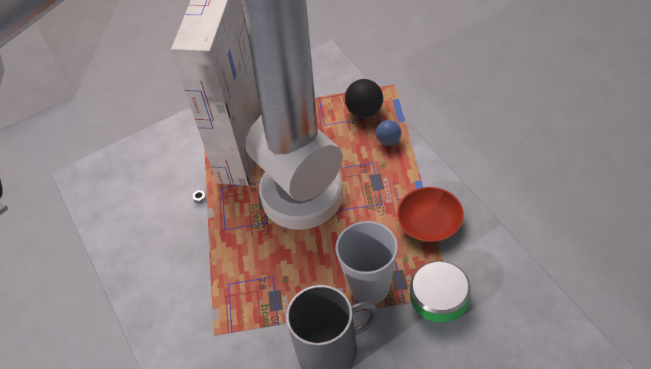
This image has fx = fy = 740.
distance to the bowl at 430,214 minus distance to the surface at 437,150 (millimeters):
-1140
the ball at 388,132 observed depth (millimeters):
1224
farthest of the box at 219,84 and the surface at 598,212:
surface at 598,212
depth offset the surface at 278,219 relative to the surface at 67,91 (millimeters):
-1400
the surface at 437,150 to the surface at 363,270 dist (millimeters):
1248
